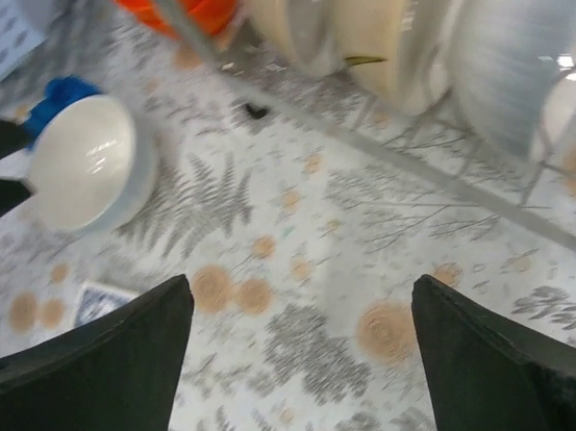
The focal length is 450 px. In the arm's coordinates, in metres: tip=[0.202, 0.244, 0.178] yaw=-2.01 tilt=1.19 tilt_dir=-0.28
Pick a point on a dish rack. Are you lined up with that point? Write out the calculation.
Dish rack: pixel (508, 184)
Spot straight below the gripper: (402, 325)
Error right in the image ≈ 0.078 m
Error up in the image ≈ 0.091 m
Image right, in the arm's axes = (cos(yaw), sin(yaw)) = (cos(-2.01), sin(-2.01)) = (-0.425, -0.905)
Image up, in the arm's axes = (-sin(yaw), cos(yaw)) = (0.905, -0.425)
Move = error right × image right + error up × image up = 0.078 × (-0.425, -0.905) + 0.091 × (0.905, -0.425) = (0.049, -0.109) m
Goal = tip + move = (0.202, 0.244) + (0.049, -0.109) = (0.251, 0.135) m
Length of the move = √(0.049² + (-0.109)²) = 0.120 m
Lined up (within 0.02 m)? 0.120 ≥ 0.02, so no
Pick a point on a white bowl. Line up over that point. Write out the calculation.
White bowl: pixel (95, 157)
Spot straight below the gripper: (402, 325)
Error right in the image ≈ -0.268 m
Error up in the image ≈ 0.161 m
Image right, in the arm's axes = (cos(yaw), sin(yaw)) = (cos(-2.01), sin(-2.01)) = (-0.425, -0.905)
Image up, in the arm's axes = (-sin(yaw), cos(yaw)) = (0.905, -0.425)
Move = error right × image right + error up × image up = -0.268 × (-0.425, -0.905) + 0.161 × (0.905, -0.425) = (0.260, 0.174) m
Goal = tip + move = (0.202, 0.244) + (0.260, 0.174) = (0.462, 0.418) m
Length of the move = √(0.260² + 0.174²) = 0.313 m
Lined up to begin with (within 0.02 m)? 0.313 ≥ 0.02, so no
